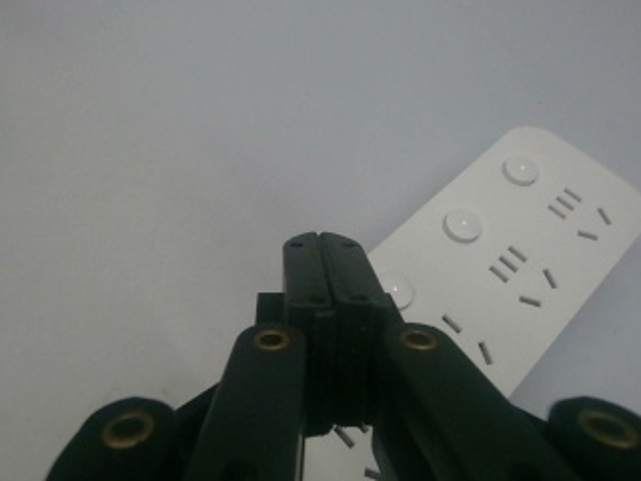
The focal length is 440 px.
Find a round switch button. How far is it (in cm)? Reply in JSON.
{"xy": [461, 223], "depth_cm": 17.0}
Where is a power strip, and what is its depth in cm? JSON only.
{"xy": [491, 265], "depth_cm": 16.3}
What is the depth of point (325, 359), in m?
0.077
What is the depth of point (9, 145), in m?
0.226
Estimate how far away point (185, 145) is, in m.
0.229
